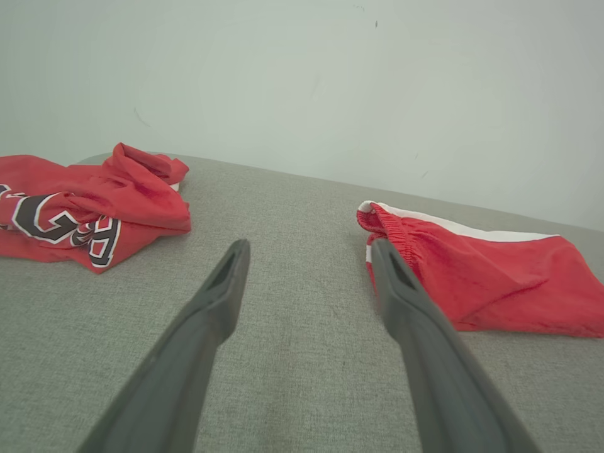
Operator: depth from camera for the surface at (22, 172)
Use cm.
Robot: about 26.8 cm
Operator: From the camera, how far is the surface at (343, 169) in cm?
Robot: about 60.3 cm
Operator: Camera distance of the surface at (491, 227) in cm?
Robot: about 41.5 cm
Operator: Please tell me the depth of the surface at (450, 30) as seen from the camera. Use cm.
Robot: about 48.4 cm
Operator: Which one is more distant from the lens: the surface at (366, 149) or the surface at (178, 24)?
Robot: the surface at (366, 149)
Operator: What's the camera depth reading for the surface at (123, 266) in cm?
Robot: about 24.1 cm
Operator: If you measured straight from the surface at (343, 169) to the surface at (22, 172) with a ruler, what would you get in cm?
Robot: about 47.7 cm
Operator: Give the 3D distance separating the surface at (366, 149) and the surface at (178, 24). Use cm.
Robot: about 38.1 cm
